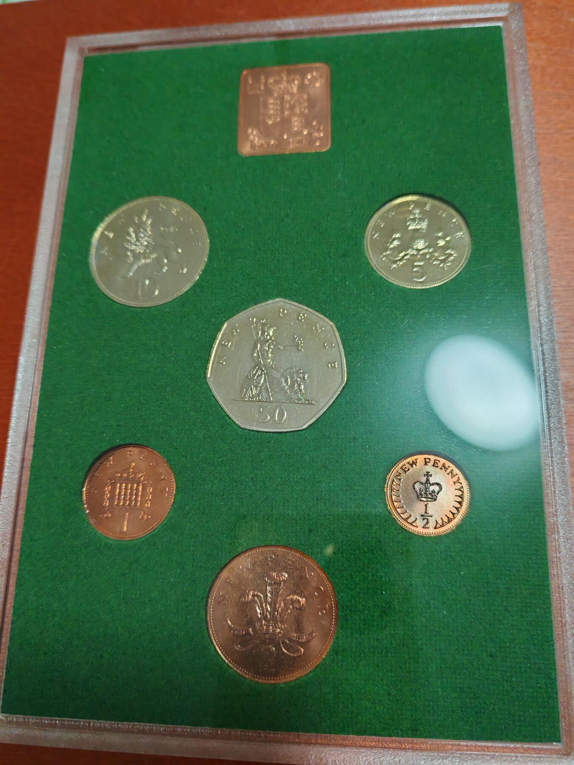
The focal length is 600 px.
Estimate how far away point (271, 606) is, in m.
0.118
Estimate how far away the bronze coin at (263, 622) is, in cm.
11.9
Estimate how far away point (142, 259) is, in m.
0.141
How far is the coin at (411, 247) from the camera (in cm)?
13.7
